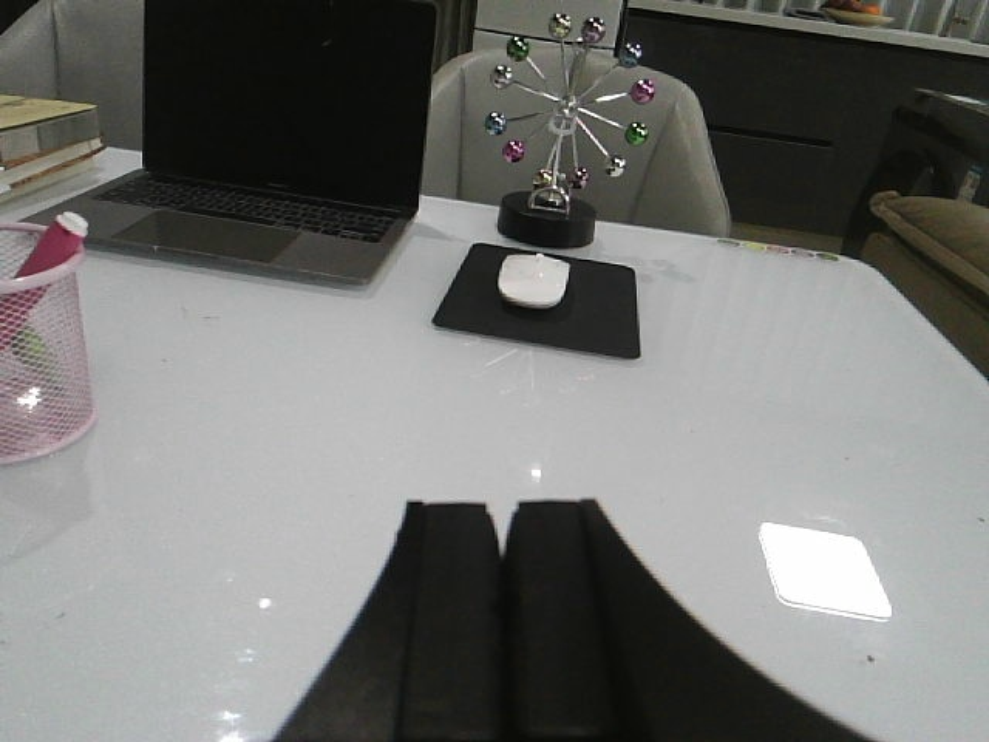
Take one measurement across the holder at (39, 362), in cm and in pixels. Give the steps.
Physical size ≈ 11.7 cm
Opposite edges: (47, 226), (47, 455)
Apparent size = 455 − 226 = 229 px
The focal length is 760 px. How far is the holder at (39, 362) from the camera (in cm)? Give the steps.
Depth = focal length × physical size / apparent size = 760 × 11.7 / 229 = 38.8 cm
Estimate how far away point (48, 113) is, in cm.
74.7
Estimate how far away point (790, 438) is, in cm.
50.7
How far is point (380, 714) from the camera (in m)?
0.07
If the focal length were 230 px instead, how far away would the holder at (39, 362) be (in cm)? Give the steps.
Depth = focal length × physical size / apparent size = 230 × 11.7 / 229 = 11.8 cm
